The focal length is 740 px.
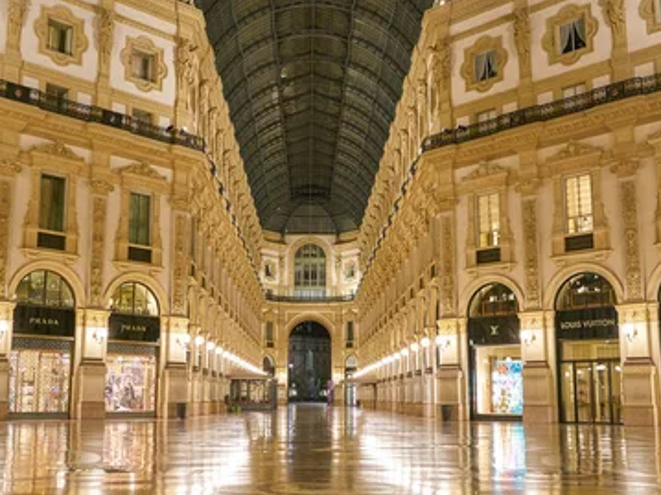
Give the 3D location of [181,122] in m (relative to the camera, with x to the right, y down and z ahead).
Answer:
(-7.39, -6.18, 37.01)

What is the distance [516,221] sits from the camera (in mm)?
32114

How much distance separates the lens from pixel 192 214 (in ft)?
124

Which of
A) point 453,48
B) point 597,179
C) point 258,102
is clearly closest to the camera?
point 597,179

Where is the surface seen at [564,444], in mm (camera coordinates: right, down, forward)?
(5034, 4244, 15735)

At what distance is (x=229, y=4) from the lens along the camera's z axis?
4636 centimetres

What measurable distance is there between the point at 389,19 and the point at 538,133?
20.3 metres

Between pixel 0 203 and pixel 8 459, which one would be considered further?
pixel 0 203

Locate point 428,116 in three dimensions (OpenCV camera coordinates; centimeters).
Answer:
(503, -672, 3852)

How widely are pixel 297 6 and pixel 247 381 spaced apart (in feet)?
89.5

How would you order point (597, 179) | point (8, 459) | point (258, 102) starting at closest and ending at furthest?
point (8, 459), point (597, 179), point (258, 102)

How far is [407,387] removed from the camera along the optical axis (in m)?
45.3

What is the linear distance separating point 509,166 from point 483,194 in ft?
5.48

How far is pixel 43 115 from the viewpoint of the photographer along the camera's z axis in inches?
1240

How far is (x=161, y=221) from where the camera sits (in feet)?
115

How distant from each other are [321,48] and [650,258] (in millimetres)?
35944

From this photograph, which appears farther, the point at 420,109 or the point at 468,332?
the point at 420,109

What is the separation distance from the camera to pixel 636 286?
93.1ft

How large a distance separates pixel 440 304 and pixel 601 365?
738cm

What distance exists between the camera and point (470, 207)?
33.6 meters

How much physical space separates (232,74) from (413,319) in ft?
78.0

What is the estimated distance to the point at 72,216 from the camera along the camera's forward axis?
106ft
